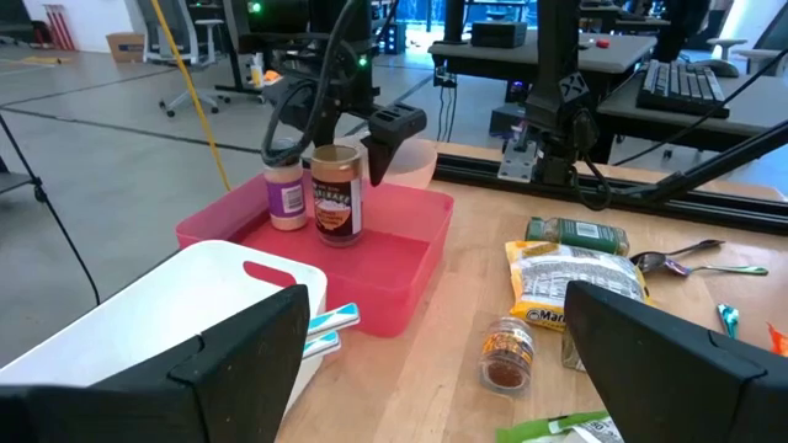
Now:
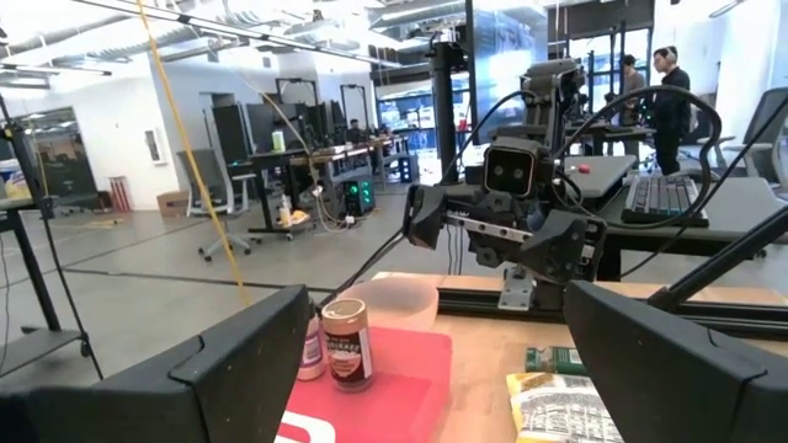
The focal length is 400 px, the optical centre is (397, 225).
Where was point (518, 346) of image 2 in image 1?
[518, 217]
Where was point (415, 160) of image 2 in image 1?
[403, 30]
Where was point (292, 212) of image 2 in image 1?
[264, 71]
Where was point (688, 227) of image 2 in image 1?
[709, 117]
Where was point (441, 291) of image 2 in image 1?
[437, 153]
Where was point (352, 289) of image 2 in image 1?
[340, 142]
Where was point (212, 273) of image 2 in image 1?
[177, 130]
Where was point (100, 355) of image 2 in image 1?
[56, 202]
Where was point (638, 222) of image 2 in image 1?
[654, 107]
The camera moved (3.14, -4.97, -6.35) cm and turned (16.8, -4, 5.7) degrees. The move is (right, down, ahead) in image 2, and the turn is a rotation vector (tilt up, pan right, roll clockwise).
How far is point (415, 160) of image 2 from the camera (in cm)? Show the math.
Same point in image 1: (403, 30)
Lens distortion: small
Without the rotation = (403, 30) rotated by (-16.8, 4, -5.7) degrees = (417, 159)
Parallax in x = 417 - 415 = 2 px, too small to triangulate
Depth by eye: about 575.7 cm
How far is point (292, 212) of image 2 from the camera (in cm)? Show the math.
Same point in image 1: (264, 71)
Lens distortion: small
Without the rotation = (264, 71) rotated by (-16.8, 4, -5.7) degrees = (294, 208)
Parallax in y = 208 - 212 = -4 px, too small to triangulate
Depth by eye: about 458.2 cm
